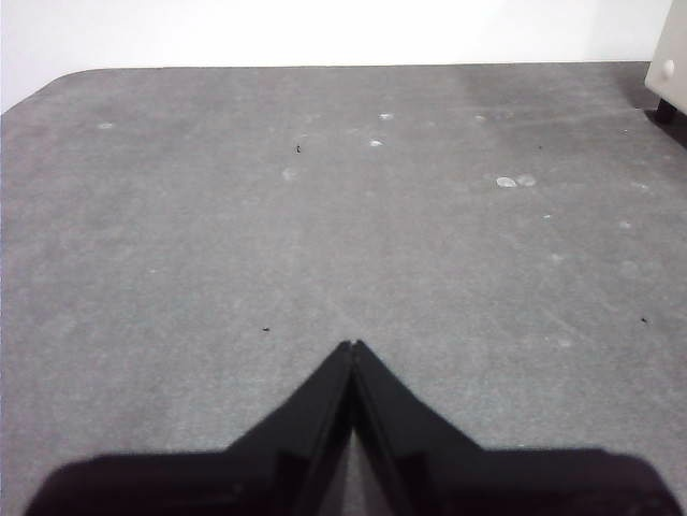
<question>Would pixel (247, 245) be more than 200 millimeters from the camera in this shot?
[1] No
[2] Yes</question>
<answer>[2]</answer>
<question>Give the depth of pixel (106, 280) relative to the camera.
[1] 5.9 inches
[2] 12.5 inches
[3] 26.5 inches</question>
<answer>[2]</answer>
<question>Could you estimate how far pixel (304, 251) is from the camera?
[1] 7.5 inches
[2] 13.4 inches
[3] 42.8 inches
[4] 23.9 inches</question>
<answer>[2]</answer>
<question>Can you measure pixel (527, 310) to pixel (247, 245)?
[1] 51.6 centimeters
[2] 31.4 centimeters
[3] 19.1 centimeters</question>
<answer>[3]</answer>
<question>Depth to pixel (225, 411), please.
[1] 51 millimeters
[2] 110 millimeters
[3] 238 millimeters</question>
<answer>[3]</answer>
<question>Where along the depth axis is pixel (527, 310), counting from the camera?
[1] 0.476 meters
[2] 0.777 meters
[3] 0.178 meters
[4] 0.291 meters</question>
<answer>[4]</answer>
